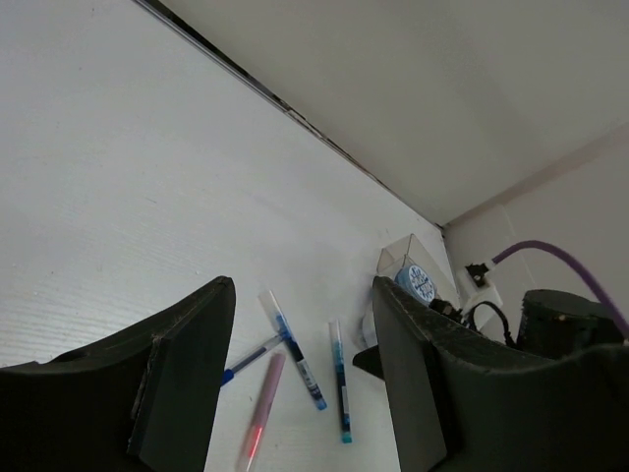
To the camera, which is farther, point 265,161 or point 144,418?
point 265,161

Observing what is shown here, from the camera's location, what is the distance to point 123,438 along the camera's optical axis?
0.216ft

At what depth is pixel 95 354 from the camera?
2.92 inches

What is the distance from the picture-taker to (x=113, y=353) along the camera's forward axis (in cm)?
7.5

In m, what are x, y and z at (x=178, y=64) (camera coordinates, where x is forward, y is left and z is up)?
(0.479, 0.174, 0.223)

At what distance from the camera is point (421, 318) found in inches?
3.83

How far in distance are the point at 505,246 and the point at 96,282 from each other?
86.2 centimetres

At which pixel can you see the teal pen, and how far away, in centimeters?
(339, 383), 44.9 centimeters

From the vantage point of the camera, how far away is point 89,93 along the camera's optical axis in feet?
1.193

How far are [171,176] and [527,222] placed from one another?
0.800 metres

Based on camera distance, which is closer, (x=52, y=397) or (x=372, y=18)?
(x=52, y=397)

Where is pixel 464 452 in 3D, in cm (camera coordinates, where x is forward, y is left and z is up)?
(6.3, -2.4, -3.5)

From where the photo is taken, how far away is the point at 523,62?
2.080 feet

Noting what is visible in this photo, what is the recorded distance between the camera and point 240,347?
370 millimetres

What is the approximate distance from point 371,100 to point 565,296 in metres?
0.467

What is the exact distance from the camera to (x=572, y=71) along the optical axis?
658mm

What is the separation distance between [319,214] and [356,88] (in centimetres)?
23.7

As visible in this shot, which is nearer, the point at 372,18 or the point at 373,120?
the point at 372,18
